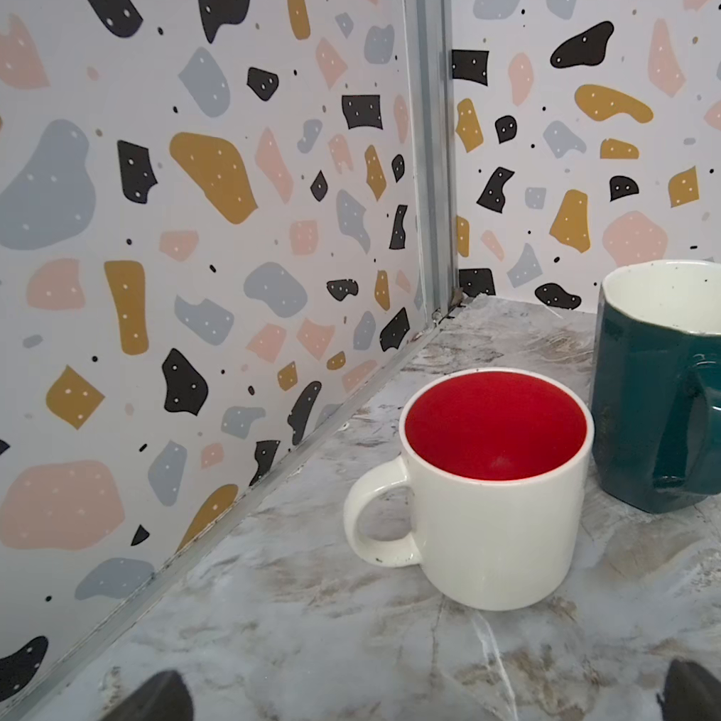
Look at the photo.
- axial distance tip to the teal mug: 12.9 centimeters
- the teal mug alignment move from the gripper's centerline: Right by 11.1 centimeters, up by 0.5 centimeters
